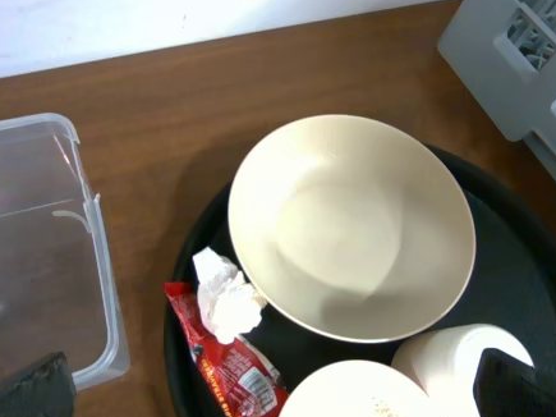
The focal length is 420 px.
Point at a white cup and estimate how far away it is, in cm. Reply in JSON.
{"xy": [436, 358], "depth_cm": 27.7}
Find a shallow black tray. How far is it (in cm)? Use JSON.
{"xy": [527, 296], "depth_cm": 37.6}
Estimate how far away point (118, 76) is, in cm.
44.2
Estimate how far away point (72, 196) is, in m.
0.367
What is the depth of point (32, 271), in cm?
33.7
